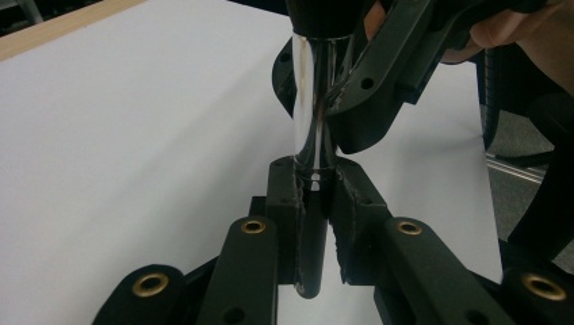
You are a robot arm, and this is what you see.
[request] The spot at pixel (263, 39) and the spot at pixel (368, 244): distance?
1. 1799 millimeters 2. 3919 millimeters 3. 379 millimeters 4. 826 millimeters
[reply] 3. 379 millimeters
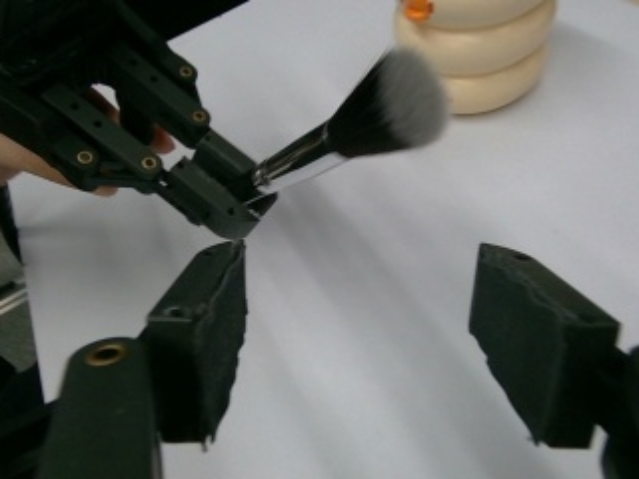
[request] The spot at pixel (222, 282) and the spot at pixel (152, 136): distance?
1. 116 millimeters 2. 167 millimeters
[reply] 2. 167 millimeters
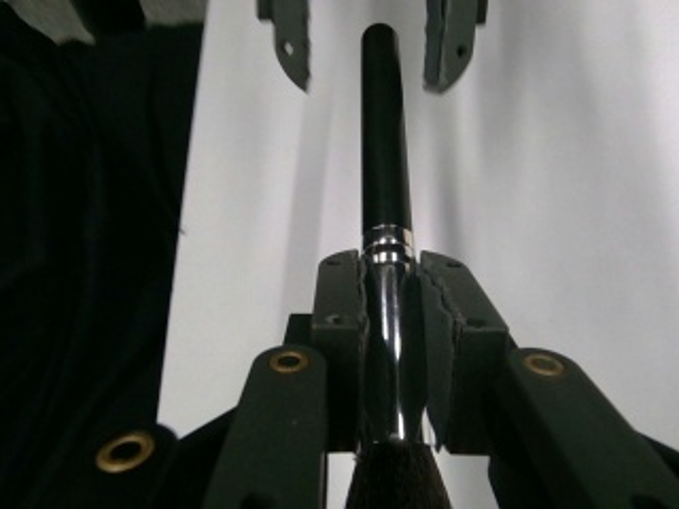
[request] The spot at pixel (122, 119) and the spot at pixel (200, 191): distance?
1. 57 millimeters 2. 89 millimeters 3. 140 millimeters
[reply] 3. 140 millimeters
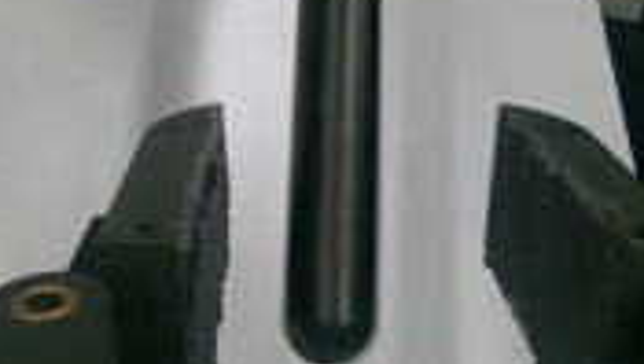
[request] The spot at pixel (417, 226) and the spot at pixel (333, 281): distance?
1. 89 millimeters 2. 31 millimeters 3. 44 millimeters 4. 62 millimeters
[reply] 1. 89 millimeters
